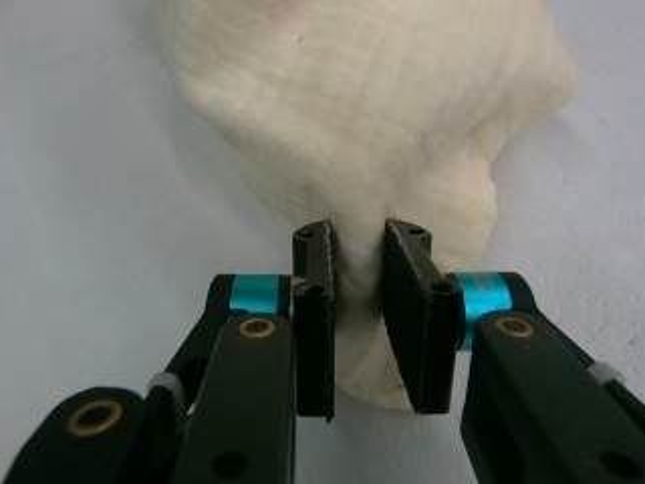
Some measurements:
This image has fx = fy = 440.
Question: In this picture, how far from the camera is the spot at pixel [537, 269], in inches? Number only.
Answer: 4.8

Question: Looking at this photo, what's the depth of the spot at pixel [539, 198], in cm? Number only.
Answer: 13.1

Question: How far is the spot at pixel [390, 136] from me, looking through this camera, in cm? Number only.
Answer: 10.4

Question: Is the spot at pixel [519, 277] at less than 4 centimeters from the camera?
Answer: no

